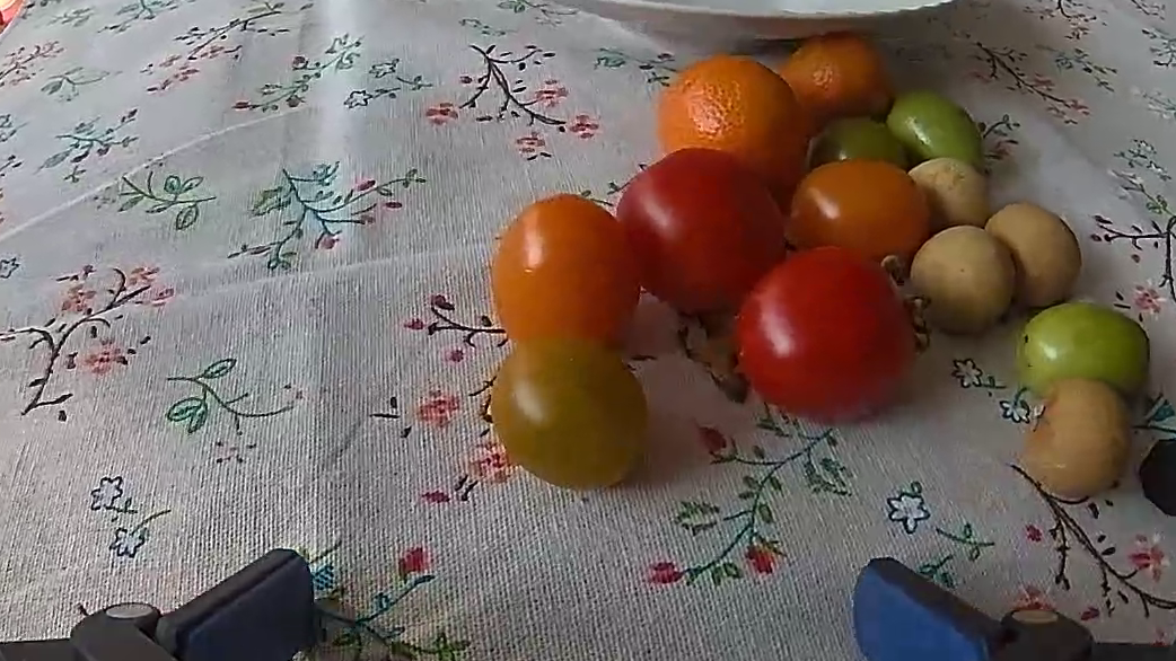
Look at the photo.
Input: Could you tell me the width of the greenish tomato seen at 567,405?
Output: Approximately 2.9 centimetres
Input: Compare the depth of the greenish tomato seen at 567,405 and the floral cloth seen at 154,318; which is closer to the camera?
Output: The greenish tomato
